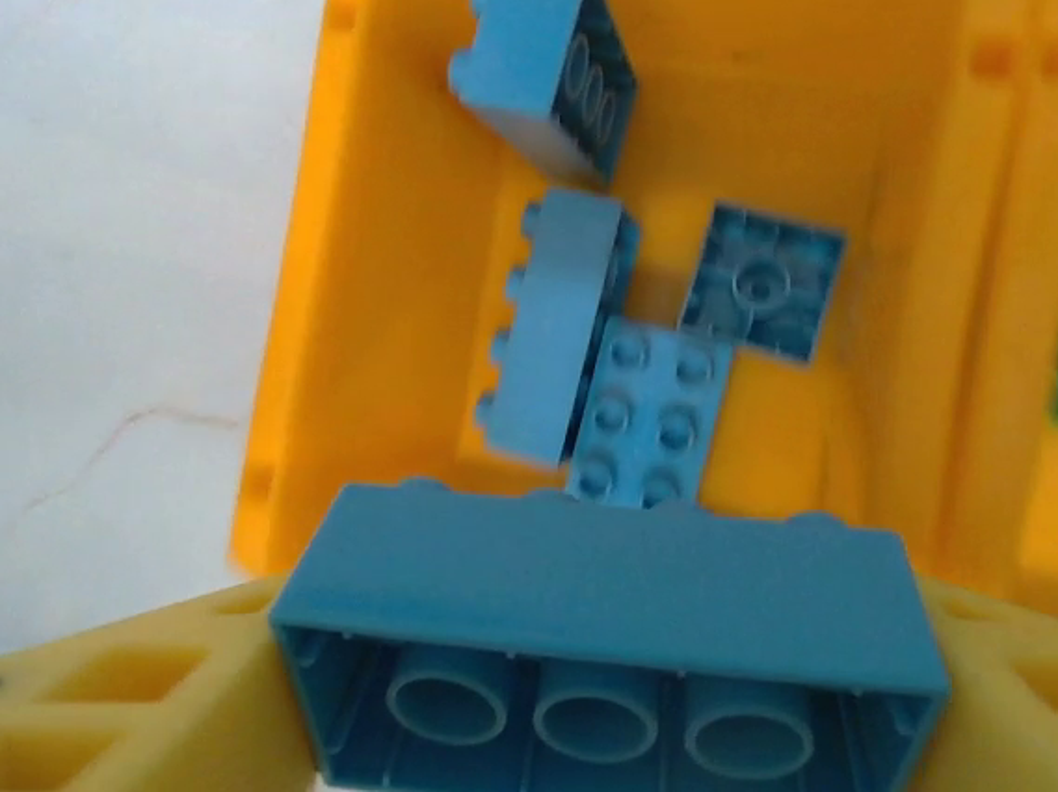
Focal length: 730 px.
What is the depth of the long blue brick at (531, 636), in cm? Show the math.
Physical size ≈ 6.2 cm
Edge pixels: (276, 636), (934, 636)
Apparent size = 934 - 276 = 658 px
Depth = focal length * physical size / apparent size = 730 * 6.2 / 658 = 6.9 cm
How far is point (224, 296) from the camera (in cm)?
22.8
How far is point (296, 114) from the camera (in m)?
0.22
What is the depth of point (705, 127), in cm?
19.3
